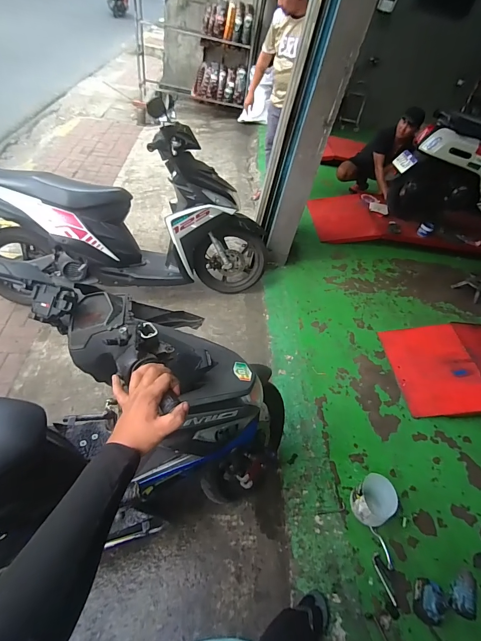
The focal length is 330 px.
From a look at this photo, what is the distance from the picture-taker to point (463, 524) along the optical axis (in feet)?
4.80

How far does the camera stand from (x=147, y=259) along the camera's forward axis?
7.033ft

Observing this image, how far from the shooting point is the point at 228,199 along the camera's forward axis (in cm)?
183.2

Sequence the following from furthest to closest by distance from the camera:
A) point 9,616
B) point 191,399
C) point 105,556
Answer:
1. point 105,556
2. point 191,399
3. point 9,616

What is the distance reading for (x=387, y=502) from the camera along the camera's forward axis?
52.48 inches

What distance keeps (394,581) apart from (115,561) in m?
1.04

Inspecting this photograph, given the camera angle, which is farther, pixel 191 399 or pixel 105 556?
pixel 105 556

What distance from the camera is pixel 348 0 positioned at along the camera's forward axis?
1406 mm

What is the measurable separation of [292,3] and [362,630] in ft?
10.74

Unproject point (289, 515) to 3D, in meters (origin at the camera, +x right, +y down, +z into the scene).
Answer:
(0.203, 0.798, 1.385)

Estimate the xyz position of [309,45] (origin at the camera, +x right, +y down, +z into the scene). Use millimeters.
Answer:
(333, -1320, 1564)

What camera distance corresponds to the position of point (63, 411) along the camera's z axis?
67.56 inches

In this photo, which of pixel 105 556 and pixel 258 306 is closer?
pixel 105 556

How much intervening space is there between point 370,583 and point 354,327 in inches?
51.62

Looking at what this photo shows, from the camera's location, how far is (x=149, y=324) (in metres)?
0.68

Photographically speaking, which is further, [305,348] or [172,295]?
[172,295]

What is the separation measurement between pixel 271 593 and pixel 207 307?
1.48 metres

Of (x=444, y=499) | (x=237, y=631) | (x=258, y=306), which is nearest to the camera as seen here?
(x=237, y=631)

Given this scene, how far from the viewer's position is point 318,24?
1.49m

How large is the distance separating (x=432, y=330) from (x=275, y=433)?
4.109ft

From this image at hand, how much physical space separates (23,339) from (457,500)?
2416 mm

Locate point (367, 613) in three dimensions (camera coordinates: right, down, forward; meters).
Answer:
(0.441, 1.012, 1.179)

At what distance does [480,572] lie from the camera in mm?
1349
